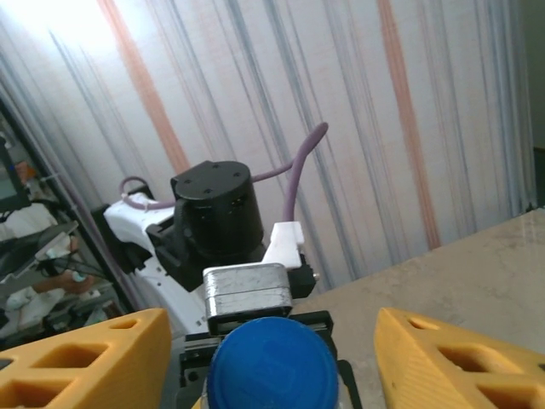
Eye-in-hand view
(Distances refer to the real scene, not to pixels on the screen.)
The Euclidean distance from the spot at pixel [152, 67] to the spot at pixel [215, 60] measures one hundred twenty-seven millimetres.
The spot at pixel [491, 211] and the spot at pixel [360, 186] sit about three hundred seventy-four millimetres from each other.
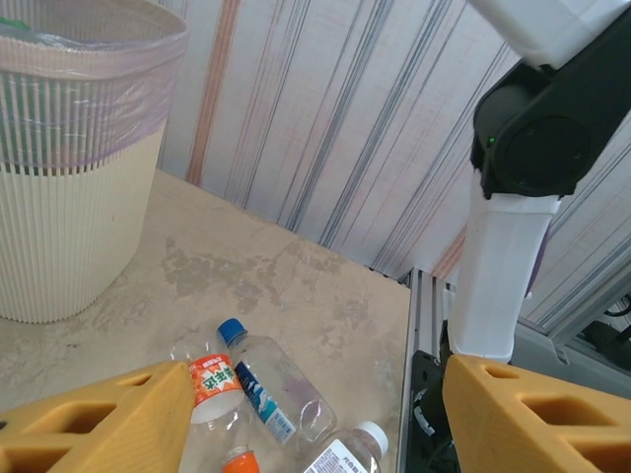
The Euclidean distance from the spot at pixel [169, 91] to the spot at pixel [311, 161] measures three hundred forty-seven millimetres.
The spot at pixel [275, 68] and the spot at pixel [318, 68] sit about seventy-four millimetres from each other.
